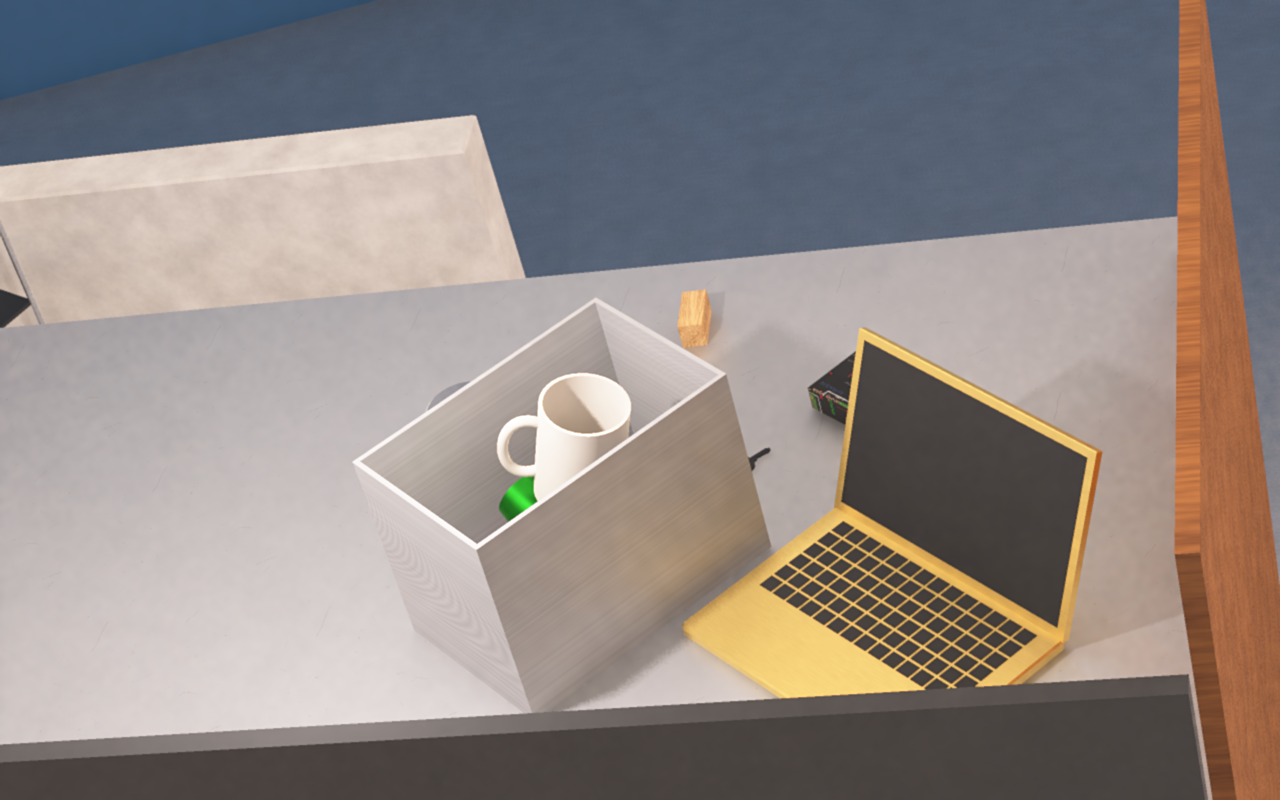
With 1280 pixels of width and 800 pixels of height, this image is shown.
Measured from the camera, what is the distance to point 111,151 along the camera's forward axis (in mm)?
5321

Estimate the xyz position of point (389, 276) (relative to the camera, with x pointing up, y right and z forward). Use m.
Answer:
(0.168, -0.341, 4.232)

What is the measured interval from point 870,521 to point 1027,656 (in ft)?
0.819

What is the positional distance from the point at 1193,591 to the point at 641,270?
43.06 inches

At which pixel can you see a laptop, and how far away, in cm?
(919, 546), 295.1 cm

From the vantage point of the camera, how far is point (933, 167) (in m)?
4.751

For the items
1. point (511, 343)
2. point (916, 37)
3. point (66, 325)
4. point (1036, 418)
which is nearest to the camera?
point (1036, 418)

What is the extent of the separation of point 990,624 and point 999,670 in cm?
6.1

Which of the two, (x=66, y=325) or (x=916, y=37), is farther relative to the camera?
(x=916, y=37)

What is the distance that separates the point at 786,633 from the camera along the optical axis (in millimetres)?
2914

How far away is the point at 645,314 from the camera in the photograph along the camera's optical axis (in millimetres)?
3368

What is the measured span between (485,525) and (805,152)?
192.0cm

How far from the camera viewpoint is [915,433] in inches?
115.24

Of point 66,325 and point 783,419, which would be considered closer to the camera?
point 783,419

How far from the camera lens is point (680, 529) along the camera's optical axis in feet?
9.644

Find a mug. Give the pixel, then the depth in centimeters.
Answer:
(570,429), 295.0 centimeters

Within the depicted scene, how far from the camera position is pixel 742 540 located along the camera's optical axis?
3001 mm

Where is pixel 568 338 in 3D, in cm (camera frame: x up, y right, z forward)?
(6.0, -7.0, 302.6)

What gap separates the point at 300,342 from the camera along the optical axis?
347.0 centimetres
